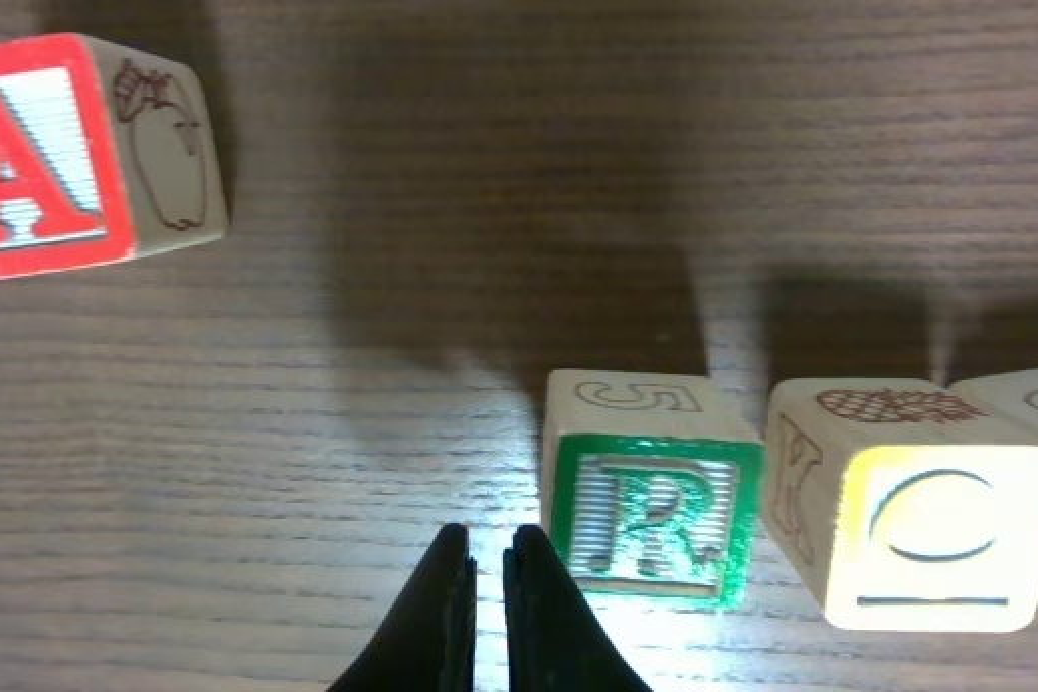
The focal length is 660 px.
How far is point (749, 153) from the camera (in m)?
0.111
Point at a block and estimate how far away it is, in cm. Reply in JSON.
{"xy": [51, 125], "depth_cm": 8.6}
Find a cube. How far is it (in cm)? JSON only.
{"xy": [650, 447], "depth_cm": 9.4}
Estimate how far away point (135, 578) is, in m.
0.138
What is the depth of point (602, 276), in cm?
11.8
